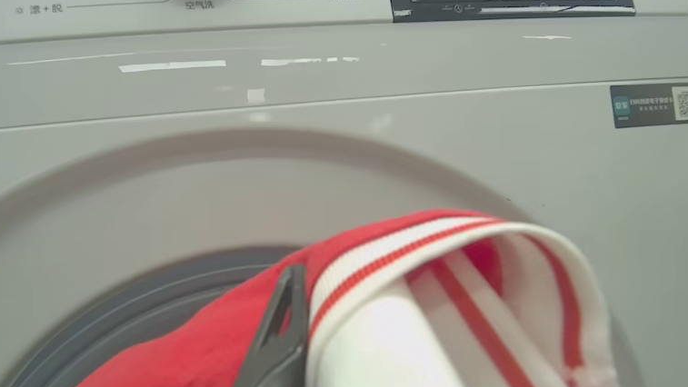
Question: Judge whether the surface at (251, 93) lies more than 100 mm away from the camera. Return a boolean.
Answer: True

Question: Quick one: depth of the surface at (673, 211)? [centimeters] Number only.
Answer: 25.4

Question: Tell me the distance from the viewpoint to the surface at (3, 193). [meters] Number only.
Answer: 0.180

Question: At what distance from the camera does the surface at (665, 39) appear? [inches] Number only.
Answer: 10.0

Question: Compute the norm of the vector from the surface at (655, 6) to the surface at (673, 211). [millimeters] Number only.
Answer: 113

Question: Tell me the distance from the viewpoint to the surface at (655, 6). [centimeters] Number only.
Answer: 25.5

